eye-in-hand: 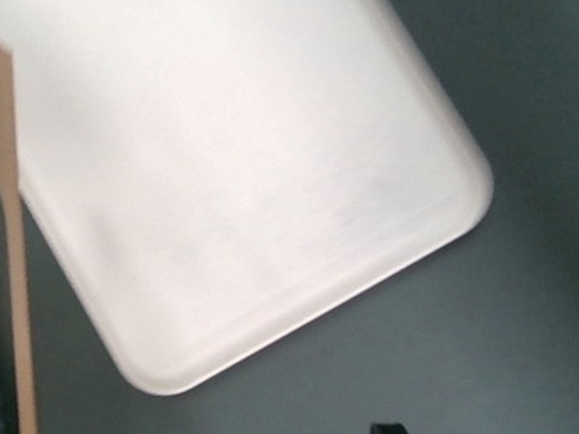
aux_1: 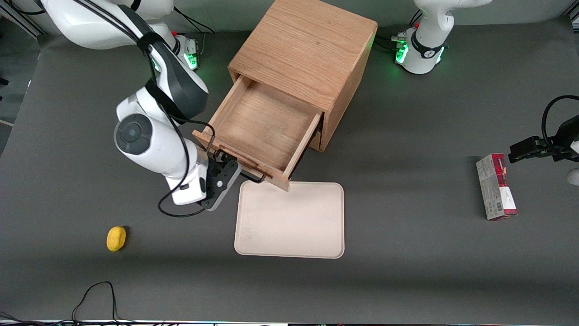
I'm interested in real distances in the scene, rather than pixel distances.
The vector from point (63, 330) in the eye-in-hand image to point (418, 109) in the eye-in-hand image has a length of 28.7 cm.
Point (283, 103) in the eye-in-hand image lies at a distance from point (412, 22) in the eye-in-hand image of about 10.1 cm.
